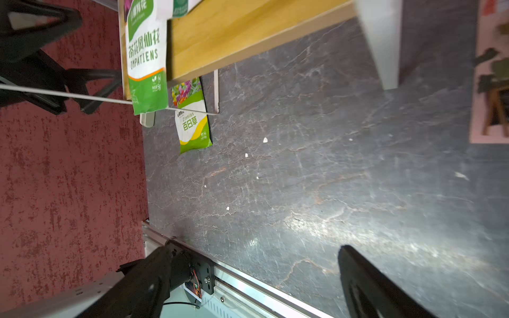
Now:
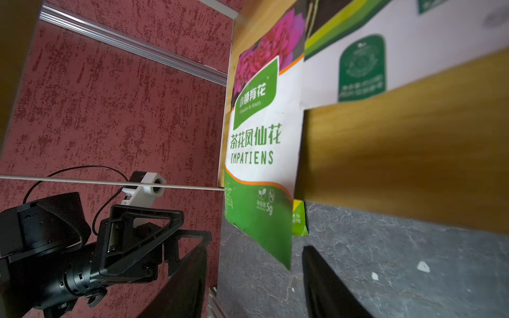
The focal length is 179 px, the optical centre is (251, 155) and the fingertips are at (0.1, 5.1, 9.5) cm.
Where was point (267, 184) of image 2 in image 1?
[156, 72]
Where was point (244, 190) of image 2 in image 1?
[143, 84]
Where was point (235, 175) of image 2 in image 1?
[136, 76]
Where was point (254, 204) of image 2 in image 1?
[151, 90]
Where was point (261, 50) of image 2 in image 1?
out of view
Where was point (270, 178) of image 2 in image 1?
[158, 67]
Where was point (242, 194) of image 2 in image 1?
[142, 88]
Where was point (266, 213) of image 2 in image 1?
[158, 91]
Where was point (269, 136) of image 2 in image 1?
[153, 39]
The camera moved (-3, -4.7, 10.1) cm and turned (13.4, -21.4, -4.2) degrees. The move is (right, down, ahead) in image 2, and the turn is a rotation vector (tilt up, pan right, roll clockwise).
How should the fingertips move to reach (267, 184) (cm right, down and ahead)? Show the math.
Match in image 1: (156, 72)
Lens distortion: small, but non-square pixels can throw off triangulation
Depth ~ 10.8 cm
Right of the camera ~ 1.0 cm
Down from the camera ~ 1.6 cm
From the fingertips = (right, down, depth) - fingertips = (1.0, 1.6, 10.8) - (0.1, 5.1, 9.5) = (0.9, -3.5, 1.3) cm
Would closing now pinch that exact spot? no
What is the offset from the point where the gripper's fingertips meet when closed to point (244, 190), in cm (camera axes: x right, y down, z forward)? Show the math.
Match in image 1: (143, 84)
Lens distortion: small, but non-square pixels can throw off triangulation
Depth ~ 13.1 cm
Right of the camera ~ -0.5 cm
Down from the camera ~ 2.4 cm
From the fingertips = (right, down, depth) - fingertips = (-0.5, 2.4, 13.1) - (0.1, 5.1, 9.5) = (-0.6, -2.7, 3.6) cm
Would closing now pinch that exact spot? no
